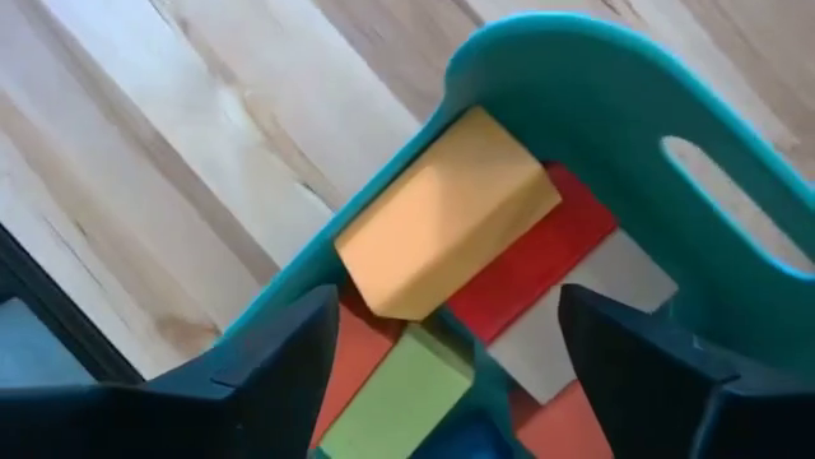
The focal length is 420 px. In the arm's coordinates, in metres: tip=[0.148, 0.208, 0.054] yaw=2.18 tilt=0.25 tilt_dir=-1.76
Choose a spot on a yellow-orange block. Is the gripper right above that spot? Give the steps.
Yellow-orange block: pixel (445, 230)
Going straight down, the gripper lands at: (462, 275)
Offset right in the picture: about -0.005 m
Offset up in the picture: about 0.016 m
Picture right, in the arm's axes = (cos(yaw), sin(yaw)) = (cos(2.18), sin(2.18)) = (-0.572, 0.820)
Picture up, in the arm's axes = (-sin(yaw), cos(yaw)) = (-0.820, -0.572)
Move = offset right * picture right + offset up * picture up = -0.005 * (-0.572, 0.820) + 0.016 * (-0.820, -0.572) = (-0.010, -0.013) m
New position = tip + move = (0.148, 0.208) + (-0.010, -0.013) = (0.138, 0.195) m
Length of the move = sqrt((-0.010)^2 + (-0.013)^2) = 0.016 m
Lined up (within 0.02 m)? 0.016 < 0.02, so yes
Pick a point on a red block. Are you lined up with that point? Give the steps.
Red block: pixel (541, 255)
Going straight down, the gripper lands at: (462, 275)
Offset right in the picture: about 0.025 m
Offset up in the picture: about 0.006 m
Picture right, in the arm's axes = (cos(yaw), sin(yaw)) = (cos(2.18), sin(2.18)) = (-0.572, 0.820)
Picture up, in the arm's axes = (-sin(yaw), cos(yaw)) = (-0.820, -0.572)
Move = offset right * picture right + offset up * picture up = 0.025 * (-0.572, 0.820) + 0.006 * (-0.820, -0.572) = (-0.019, 0.017) m
New position = tip + move = (0.148, 0.208) + (-0.019, 0.017) = (0.129, 0.225) m
Length of the move = sqrt((-0.019)^2 + 0.017^2) = 0.025 m
Lined up (within 0.02 m)? 0.025 >= 0.02, so no
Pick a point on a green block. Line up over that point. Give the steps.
Green block: pixel (401, 397)
Going straight down, the gripper lands at: (462, 275)
Offset right in the picture: about -0.022 m
Offset up in the picture: about -0.052 m
Picture right, in the arm's axes = (cos(yaw), sin(yaw)) = (cos(2.18), sin(2.18)) = (-0.572, 0.820)
Picture up, in the arm's axes = (-sin(yaw), cos(yaw)) = (-0.820, -0.572)
Move = offset right * picture right + offset up * picture up = -0.022 * (-0.572, 0.820) + (-0.052) * (-0.820, -0.572) = (0.055, 0.012) m
New position = tip + move = (0.148, 0.208) + (0.055, 0.012) = (0.203, 0.220) m
Length of the move = sqrt(0.055^2 + 0.012^2) = 0.056 m
Lined up before moving (within 0.02 m)? 0.056 >= 0.02, so no
